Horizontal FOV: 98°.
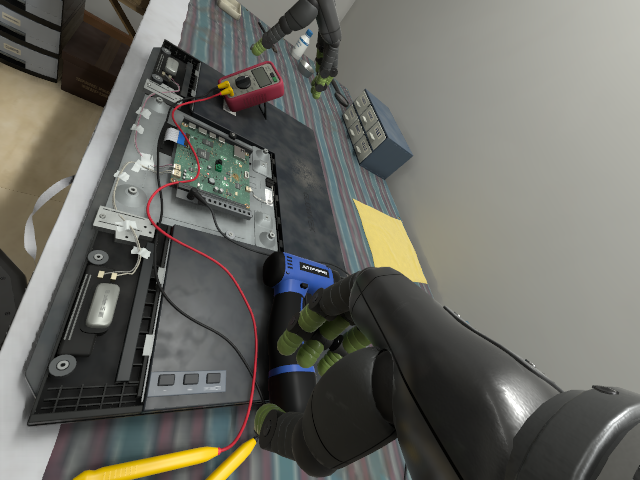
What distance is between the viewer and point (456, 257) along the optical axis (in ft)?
2.848

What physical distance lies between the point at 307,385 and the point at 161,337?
179 millimetres

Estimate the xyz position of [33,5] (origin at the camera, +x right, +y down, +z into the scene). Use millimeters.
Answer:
(-1104, -904, 1081)

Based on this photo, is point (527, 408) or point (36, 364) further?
point (36, 364)

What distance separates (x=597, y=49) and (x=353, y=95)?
991 mm

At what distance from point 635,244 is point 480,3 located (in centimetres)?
97.7

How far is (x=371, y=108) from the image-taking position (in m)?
1.054

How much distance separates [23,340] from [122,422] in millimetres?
122

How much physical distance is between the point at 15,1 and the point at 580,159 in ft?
6.538

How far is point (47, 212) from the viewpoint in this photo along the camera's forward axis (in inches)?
40.56

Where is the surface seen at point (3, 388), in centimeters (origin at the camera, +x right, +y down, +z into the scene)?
(-27.7, 13.0, 24.5)

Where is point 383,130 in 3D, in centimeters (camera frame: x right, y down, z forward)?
(23.6, -40.7, 104.2)

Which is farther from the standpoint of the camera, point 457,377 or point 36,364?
point 36,364

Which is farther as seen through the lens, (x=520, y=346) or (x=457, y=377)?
(x=520, y=346)

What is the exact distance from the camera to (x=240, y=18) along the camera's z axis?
1048 millimetres

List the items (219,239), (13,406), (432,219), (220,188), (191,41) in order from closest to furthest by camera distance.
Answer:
1. (13,406)
2. (219,239)
3. (220,188)
4. (191,41)
5. (432,219)

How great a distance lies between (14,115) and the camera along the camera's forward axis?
1132mm

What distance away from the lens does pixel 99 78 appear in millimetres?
1311

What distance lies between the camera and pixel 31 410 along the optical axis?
24.1 centimetres

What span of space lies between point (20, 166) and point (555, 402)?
1.568m

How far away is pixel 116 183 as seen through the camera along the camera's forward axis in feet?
1.271

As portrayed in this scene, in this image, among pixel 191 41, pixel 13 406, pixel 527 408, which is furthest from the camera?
pixel 191 41

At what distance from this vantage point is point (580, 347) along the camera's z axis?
2.007 feet
